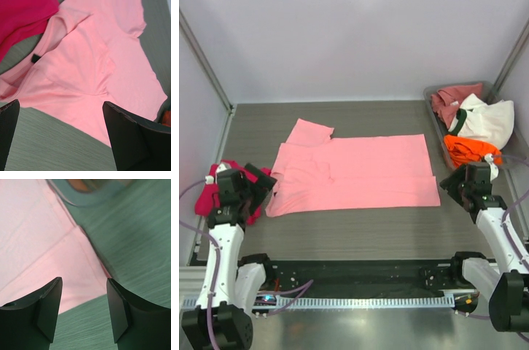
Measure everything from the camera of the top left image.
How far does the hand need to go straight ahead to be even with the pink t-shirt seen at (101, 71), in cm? Approximately 17.3 centimeters.
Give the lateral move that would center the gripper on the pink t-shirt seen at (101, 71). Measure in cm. 9.5 centimeters right.
